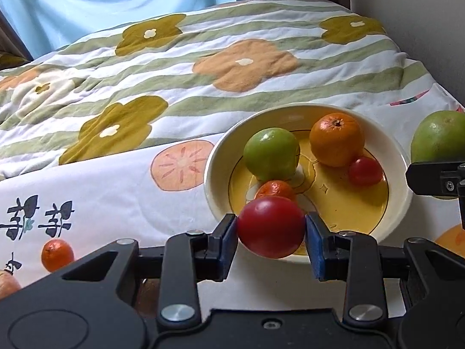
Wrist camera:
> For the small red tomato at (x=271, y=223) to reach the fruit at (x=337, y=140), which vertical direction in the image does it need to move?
Up.
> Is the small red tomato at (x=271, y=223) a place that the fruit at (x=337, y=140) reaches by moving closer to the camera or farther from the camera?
Closer.
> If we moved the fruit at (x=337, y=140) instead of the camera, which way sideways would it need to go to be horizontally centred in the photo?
Left.
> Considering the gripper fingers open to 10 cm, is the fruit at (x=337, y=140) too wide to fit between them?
No.
